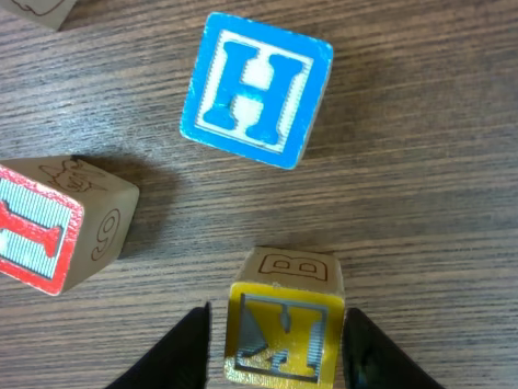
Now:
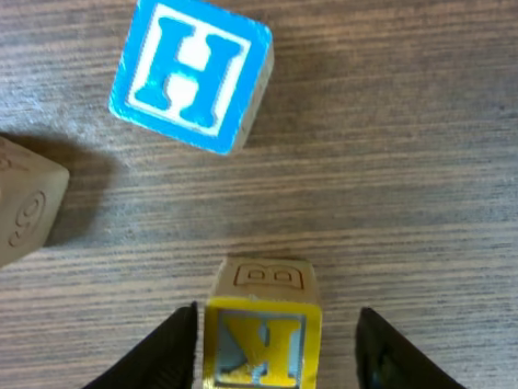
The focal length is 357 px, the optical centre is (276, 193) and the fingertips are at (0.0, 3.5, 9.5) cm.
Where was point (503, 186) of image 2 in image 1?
out of view
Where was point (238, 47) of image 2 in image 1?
[300, 65]
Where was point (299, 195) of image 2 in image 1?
[359, 204]
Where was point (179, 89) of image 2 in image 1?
[244, 109]
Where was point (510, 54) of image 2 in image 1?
out of view
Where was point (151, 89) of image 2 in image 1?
[219, 110]
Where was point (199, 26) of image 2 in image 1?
[263, 48]
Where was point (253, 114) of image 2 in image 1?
[311, 127]
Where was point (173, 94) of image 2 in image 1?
[239, 114]
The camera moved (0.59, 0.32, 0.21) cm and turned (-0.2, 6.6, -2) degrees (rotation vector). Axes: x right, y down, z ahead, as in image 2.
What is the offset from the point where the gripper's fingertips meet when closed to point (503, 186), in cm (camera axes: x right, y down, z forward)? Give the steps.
Match in image 1: out of view, so can't triangulate
Depth ≈ 11.7 cm
Right of the camera = (x − centre x) × depth / focal length = (503 − 276) × 11.7 / 357 = 7.4 cm
Down from the camera = (y − centre y) × depth / focal length = (186 − 193) × 11.7 / 357 = -0.2 cm
Offset = (right, down, depth) − fingertips = (7.4, -0.2, 11.7) − (0.0, 3.5, 9.5) = (7.4, -3.7, 2.2) cm
Between the fingers? no
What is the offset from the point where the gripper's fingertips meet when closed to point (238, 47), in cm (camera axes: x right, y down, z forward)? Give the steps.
Match in image 1: (300, 65)
Lens distortion: small
Corrected for the turn = (300, 65) rotated by (0.2, -6.6, 2) degrees = (263, 64)
Shift in x = 263 − 238 = 25 px
Pixels from centre = 263 − 276 = -13 px
Depth = (focal length × move right − pixels from centre × move ahead) / shift = (357 × 0.59 − (-13) × 0.21) / 25 = (210.63 − (-2.73)) / 25 = 213.36 / 25 = 8.5 cm
Right of the camera = (x − centre x) × depth / focal length = (238 − 276) × 8.5 / 357 = -0.9 cm
Down from the camera = (y − centre y) × depth / focal length = (47 − 193) × 8.5 / 357 = -3.5 cm
Offset = (right, down, depth) − fingertips = (-0.9, -3.5, 8.5) − (0.0, 3.5, 9.5) = (-0.9, -7.0, -1.0) cm
Between the fingers? no
